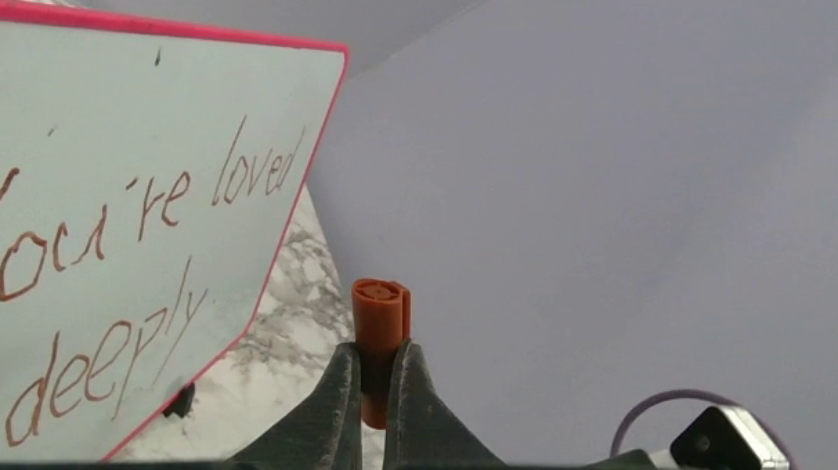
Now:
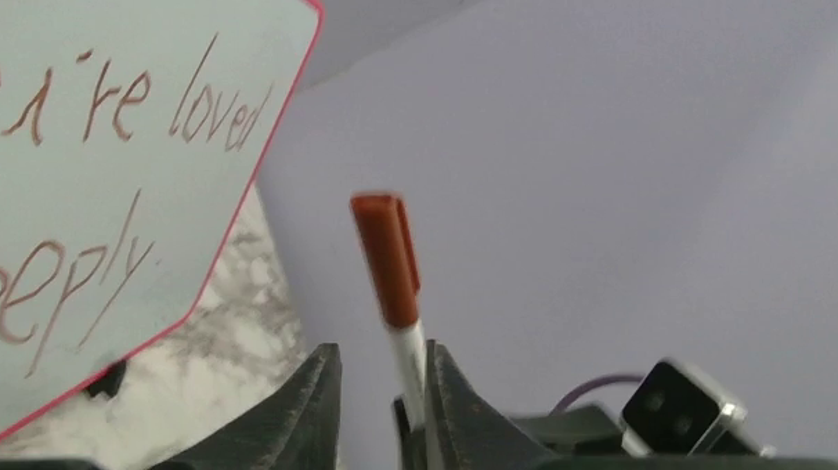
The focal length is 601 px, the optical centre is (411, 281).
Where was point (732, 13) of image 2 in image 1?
out of view
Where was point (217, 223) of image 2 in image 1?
[265, 252]
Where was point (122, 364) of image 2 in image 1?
[191, 385]
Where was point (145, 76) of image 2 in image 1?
[185, 174]
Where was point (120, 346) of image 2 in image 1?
[188, 372]
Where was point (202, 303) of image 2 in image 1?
[261, 310]
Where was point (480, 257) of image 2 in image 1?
[523, 245]
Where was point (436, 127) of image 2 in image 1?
[476, 115]
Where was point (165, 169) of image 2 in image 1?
[211, 232]
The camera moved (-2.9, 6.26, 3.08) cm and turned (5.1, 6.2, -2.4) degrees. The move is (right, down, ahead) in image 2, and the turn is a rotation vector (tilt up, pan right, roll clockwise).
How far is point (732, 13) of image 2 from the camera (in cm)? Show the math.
Same point in image 1: out of view, so can't triangulate
Depth ≈ 79.1 cm
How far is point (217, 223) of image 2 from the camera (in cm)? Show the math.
Same point in image 1: (265, 252)
Lens distortion: small
With the camera's turn undone = (265, 252) rotated by (-5.1, -6.2, 2.4) degrees = (194, 298)
Disparity in y = 298 - 223 = 75 px
Pixels from centre = 298 - 281 = 17 px
Depth = (focal length * move down - pixels from centre * move ahead) / disparity = (601 * 6.26 - 17 * 3.08) / 75 = (3762.26 - 52.36) / 75 = 3709.9 / 75 = 49.5 cm
